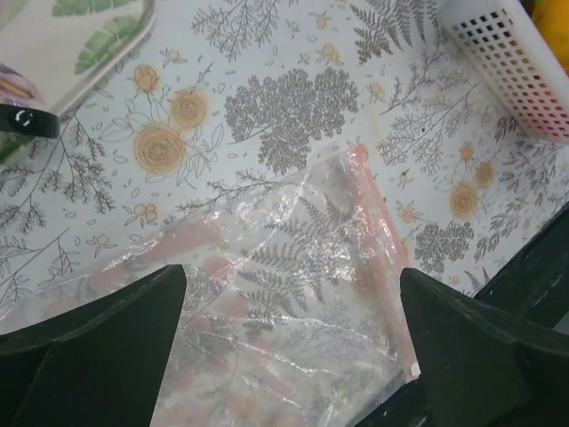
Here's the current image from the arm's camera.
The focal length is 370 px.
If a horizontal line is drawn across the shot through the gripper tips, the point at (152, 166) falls above it.
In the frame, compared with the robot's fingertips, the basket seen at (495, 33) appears higher.
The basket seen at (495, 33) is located 31.3 cm from the end effector's fingertips.
